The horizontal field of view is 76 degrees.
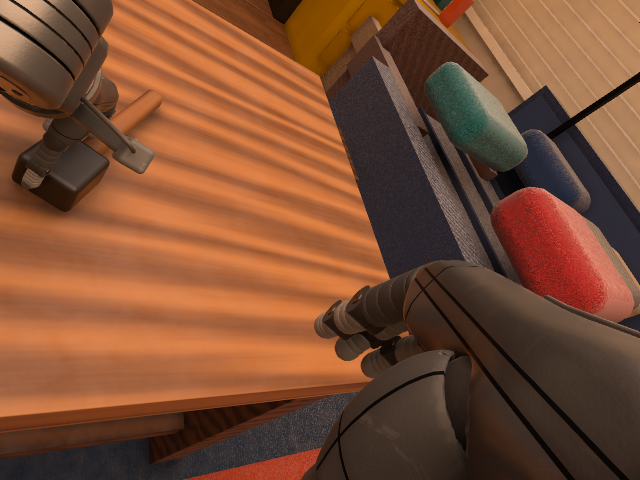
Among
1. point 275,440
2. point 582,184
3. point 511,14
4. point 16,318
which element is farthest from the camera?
point 511,14

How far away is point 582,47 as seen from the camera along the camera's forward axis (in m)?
2.694

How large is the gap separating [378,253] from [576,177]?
6.376 feet

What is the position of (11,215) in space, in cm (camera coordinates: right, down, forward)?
(-26.8, -2.1, 35.4)

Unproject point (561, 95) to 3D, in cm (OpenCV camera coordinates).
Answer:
(162.4, -97.2, 274.1)

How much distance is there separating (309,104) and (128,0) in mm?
361

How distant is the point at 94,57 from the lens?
0.250 metres

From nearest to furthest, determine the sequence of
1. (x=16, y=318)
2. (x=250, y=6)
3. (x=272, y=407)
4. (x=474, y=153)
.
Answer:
1. (x=16, y=318)
2. (x=272, y=407)
3. (x=474, y=153)
4. (x=250, y=6)

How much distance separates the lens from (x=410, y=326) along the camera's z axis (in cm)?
10.1

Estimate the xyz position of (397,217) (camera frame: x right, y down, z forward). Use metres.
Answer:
(0.322, -0.093, 1.691)

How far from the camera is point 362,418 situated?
7.7cm

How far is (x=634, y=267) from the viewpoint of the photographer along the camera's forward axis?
196.3 centimetres

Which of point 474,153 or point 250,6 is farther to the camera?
point 250,6

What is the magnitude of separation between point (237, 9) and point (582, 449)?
3068 mm

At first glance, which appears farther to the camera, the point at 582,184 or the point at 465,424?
the point at 582,184

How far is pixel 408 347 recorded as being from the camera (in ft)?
0.542

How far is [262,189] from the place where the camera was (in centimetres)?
60.0

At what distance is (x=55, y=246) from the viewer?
1.199ft

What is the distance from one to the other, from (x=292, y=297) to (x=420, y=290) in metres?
0.431

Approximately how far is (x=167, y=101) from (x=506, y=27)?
11.035 feet

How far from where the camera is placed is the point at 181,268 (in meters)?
0.440

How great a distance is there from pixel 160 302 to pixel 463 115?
1.488 meters
